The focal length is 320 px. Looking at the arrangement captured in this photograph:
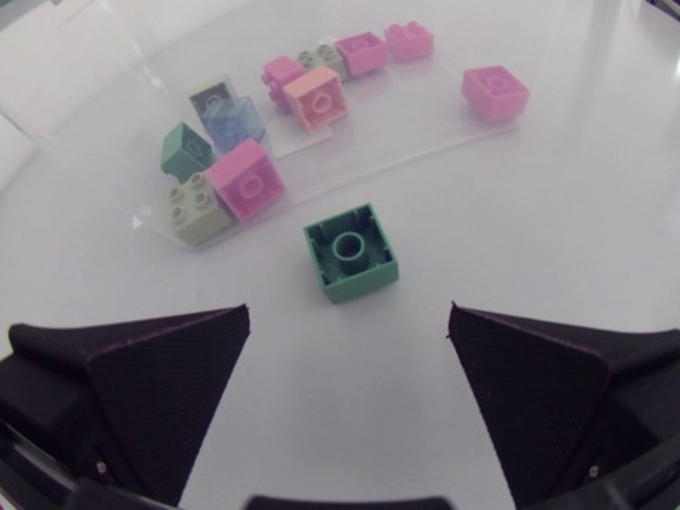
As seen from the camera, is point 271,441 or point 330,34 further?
point 330,34

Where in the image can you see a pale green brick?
(197, 208)

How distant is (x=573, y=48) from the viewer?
19.8cm

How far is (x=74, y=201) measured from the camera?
238 millimetres

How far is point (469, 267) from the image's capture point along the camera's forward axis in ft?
0.446

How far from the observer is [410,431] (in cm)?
11.1

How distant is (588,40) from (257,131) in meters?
0.350

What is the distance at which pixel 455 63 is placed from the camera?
0.206 metres

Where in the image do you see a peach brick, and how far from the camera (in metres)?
(313,97), 0.174 metres

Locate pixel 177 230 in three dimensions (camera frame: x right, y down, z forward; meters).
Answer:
(-0.087, -0.012, 0.157)

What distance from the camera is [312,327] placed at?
13.9 cm

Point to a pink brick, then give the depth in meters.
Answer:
(245, 179), 0.151 meters

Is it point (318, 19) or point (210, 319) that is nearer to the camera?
point (210, 319)

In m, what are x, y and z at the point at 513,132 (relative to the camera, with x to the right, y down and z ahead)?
(0.105, -0.073, 0.164)

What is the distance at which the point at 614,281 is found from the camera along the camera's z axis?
0.114 metres

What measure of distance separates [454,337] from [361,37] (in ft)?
0.726

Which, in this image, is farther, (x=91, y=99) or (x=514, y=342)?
(x=91, y=99)

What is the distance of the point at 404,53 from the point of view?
20.5cm

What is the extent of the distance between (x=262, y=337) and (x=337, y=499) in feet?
0.262

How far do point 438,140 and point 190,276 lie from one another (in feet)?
0.527
